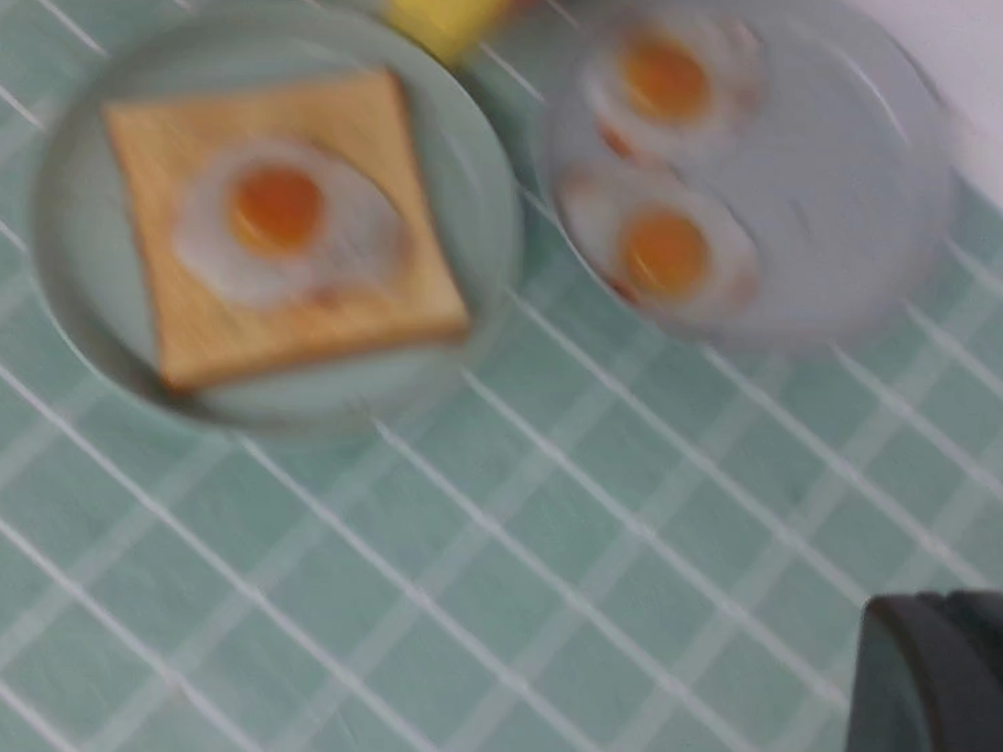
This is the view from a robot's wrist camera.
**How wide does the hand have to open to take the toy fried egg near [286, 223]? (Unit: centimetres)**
around 8.3 centimeters

